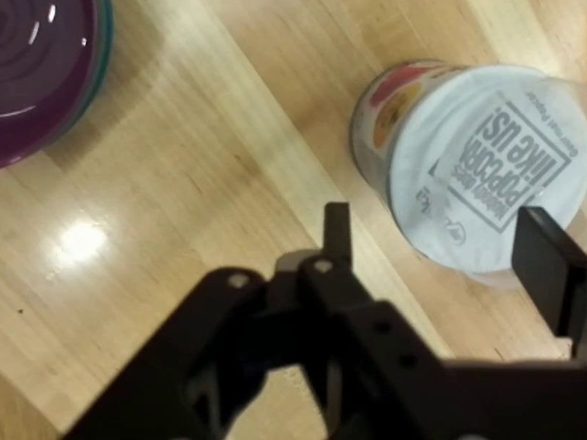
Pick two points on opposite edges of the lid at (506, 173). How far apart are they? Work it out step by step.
Real span ≈ 7.6 cm
Endpoints: (474, 277), (539, 71)
Span in pixels = √((539 − 474)² + (277 − 71)²) = 216 px
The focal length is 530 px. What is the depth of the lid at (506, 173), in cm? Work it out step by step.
Depth = focal length × real span ÷ span in pixels = 530 × 7.6 ÷ 216 = 18.6 cm
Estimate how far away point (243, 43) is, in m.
0.255
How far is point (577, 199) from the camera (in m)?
0.195
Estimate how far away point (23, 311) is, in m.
0.273
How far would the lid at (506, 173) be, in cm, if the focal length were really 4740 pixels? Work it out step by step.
Depth = focal length × real span ÷ span in pixels = 4740 × 7.6 ÷ 216 = 166.8 cm
